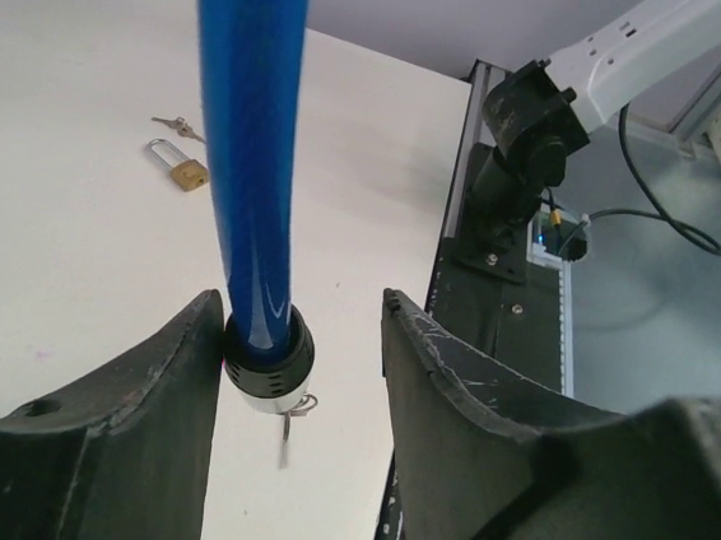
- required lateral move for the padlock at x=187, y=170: left
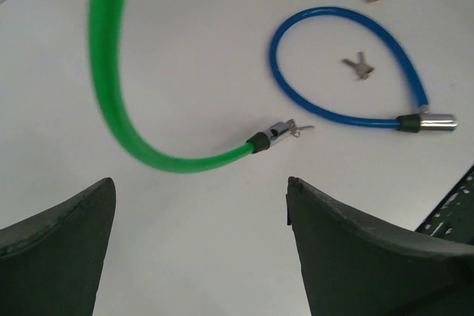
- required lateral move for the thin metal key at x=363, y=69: right
